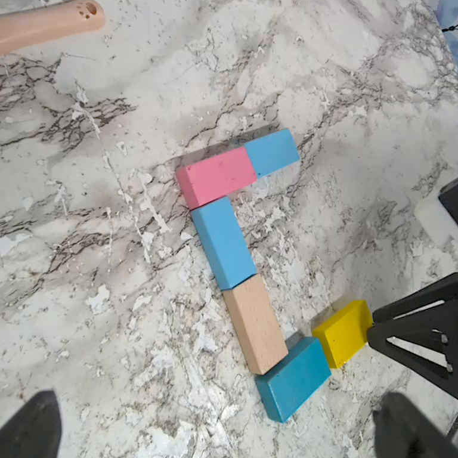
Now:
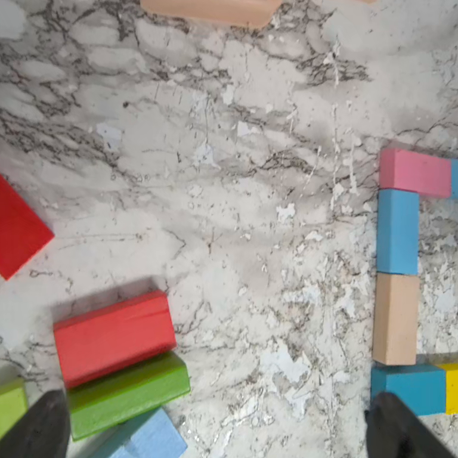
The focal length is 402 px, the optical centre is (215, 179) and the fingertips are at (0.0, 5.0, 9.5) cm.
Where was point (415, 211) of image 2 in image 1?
[231, 212]
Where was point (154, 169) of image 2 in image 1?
out of view
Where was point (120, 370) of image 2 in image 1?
out of view
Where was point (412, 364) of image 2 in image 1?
[286, 354]
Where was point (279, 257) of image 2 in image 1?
[113, 348]
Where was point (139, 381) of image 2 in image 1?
out of view
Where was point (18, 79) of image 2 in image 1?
out of view
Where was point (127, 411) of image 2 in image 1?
out of view
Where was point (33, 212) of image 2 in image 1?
out of view
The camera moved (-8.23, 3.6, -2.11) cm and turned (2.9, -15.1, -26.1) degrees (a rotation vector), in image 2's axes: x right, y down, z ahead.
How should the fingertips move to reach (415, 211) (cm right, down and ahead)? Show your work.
Match in image 1: (231, 212)
Lens distortion: small
Without the rotation = (231, 212) rotated by (-2.9, 15.1, 26.1) degrees = (315, 262)
Shift in x = 315 - 415 = -100 px
Pixels from centre = 315 - 215 = 100 px
Depth = (focal length * move right - pixels from centre * move ahead) / shift = (402 * (-8.23) - 100 * (-2.11)) / (-100) = (-3308.46 - (-211)) / (-100) = -3097.46 / (-100) = 31.0 cm
Right of the camera: about 15.5 cm
Down from the camera: about 2.3 cm
Offset = (right, down, depth) - fingertips = (15.5, 2.3, 31.0) - (0.0, 5.0, 9.5) = (15.5, -2.7, 21.5) cm
Between the fingers? no
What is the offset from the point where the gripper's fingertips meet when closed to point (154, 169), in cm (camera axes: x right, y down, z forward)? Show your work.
Match in image 1: out of view, so can't triangulate
Depth: about 24.6 cm
Right of the camera = (x - centre x) * depth / focal length = (154 - 215) * 24.6 / 402 = -3.7 cm
Down from the camera = (y - centre y) * depth / focal length = (169 - 179) * 24.6 / 402 = -0.6 cm
Offset = (right, down, depth) - fingertips = (-3.7, -0.6, 24.6) - (0.0, 5.0, 9.5) = (-3.7, -5.6, 15.1) cm
Between the fingers? no
